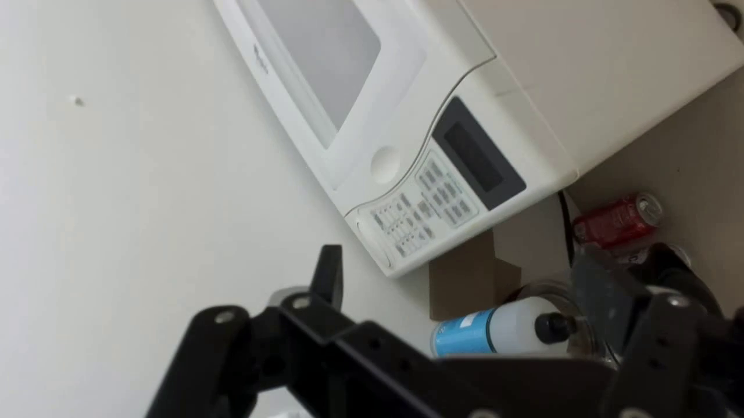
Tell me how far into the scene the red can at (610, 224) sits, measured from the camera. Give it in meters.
Around 0.626m.

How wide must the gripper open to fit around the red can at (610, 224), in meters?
0.059m

